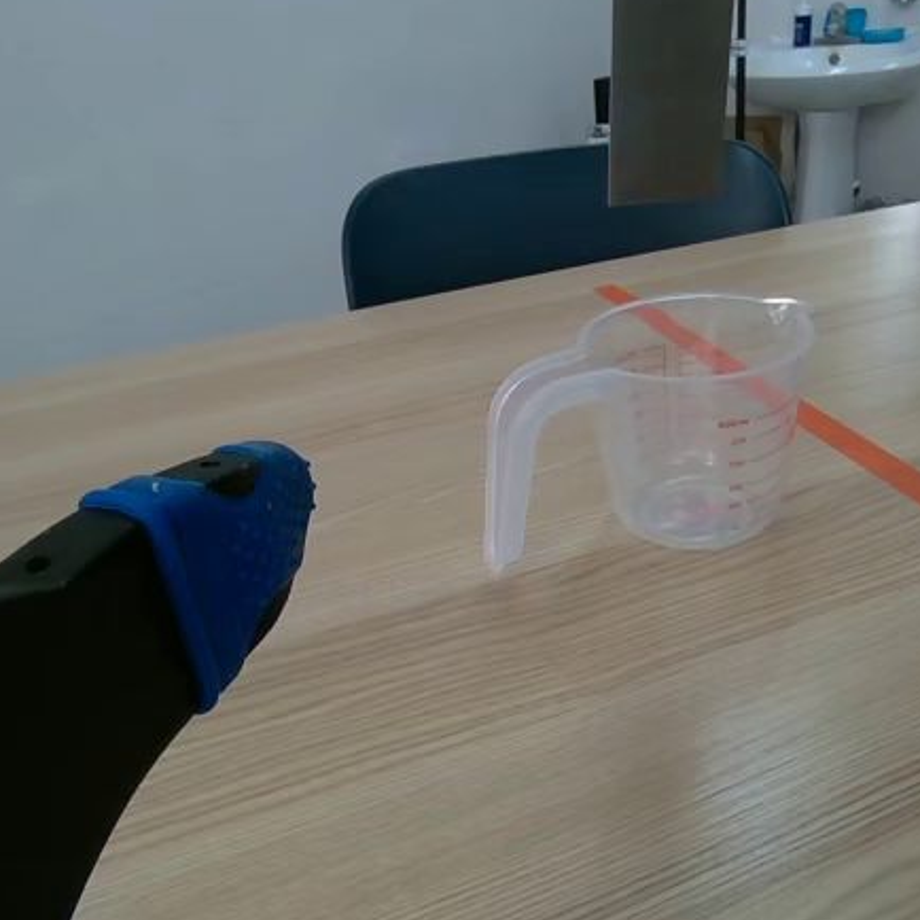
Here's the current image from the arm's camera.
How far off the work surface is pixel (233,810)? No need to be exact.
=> Its height is 0.00 metres.
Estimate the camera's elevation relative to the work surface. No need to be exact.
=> The camera is at 0.21 metres.
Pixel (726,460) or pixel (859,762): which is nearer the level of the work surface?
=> It's pixel (859,762).
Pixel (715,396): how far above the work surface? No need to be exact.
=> Its height is 0.08 metres.
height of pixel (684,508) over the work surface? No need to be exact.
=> It's 0.02 metres up.
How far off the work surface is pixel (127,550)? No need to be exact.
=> It's 0.17 metres up.
